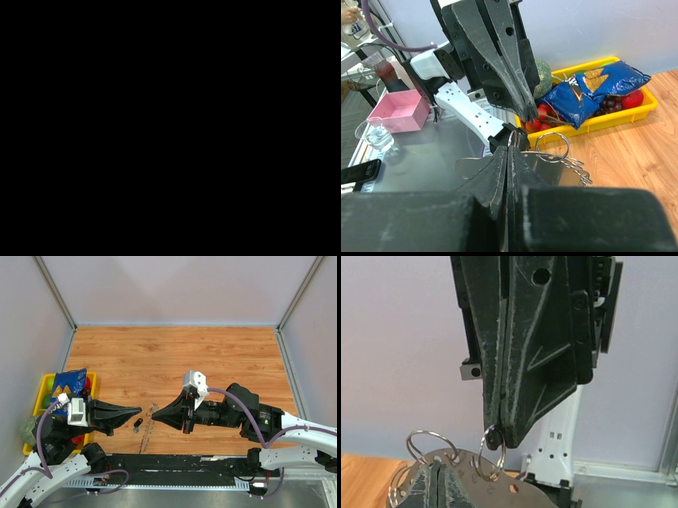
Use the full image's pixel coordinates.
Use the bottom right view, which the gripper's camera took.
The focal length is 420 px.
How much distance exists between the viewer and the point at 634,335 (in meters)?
0.83

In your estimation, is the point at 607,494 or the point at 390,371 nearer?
the point at 607,494

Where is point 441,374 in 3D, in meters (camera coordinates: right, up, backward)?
(-0.148, 0.016, -0.886)

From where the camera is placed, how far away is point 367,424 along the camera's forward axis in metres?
0.94

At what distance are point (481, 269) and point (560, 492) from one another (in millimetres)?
419

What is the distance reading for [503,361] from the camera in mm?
185

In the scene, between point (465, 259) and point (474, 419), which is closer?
point (465, 259)

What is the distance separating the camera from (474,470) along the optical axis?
17.2 centimetres

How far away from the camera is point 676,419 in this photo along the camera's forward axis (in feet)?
2.86

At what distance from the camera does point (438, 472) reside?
0.13 meters

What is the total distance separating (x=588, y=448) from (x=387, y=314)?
0.51m

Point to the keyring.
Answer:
[493, 463]

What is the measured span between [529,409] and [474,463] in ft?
0.12

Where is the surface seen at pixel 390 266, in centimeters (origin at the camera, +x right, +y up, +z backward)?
(-23.6, 22.7, -81.6)

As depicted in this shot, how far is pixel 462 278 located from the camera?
0.22 metres

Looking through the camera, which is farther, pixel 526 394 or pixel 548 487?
pixel 548 487

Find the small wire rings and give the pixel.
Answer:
[430,433]

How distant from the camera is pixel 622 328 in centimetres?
82.8

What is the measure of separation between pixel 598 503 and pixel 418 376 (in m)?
0.45
